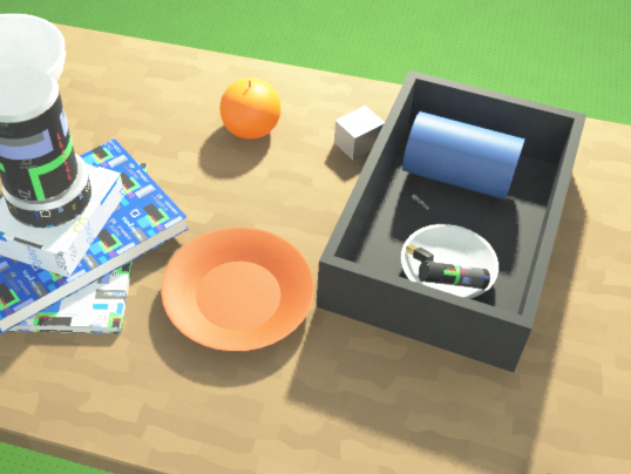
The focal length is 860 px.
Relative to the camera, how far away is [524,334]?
781mm

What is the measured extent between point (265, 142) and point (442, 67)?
1164 millimetres

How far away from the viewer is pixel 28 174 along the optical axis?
0.77 metres

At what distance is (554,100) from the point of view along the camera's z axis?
6.617 feet

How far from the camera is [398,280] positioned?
0.80 meters

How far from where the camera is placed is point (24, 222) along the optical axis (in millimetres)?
825

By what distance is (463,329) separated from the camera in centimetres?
80.7

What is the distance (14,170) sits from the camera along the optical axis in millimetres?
770

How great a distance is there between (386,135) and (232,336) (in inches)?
10.74

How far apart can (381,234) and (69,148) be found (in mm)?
340

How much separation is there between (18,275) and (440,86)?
19.84 inches

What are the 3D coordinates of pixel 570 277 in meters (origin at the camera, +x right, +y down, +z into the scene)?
(0.263, 0.042, 0.904)

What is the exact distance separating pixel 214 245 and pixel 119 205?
4.36 inches

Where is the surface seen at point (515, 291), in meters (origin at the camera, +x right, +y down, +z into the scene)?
(0.202, 0.055, 0.886)

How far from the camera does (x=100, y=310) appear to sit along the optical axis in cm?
84.0

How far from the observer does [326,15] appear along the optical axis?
2.20 meters

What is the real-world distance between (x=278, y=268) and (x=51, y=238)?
230 mm

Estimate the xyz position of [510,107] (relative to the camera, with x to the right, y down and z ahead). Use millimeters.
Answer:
(217, -144, 967)
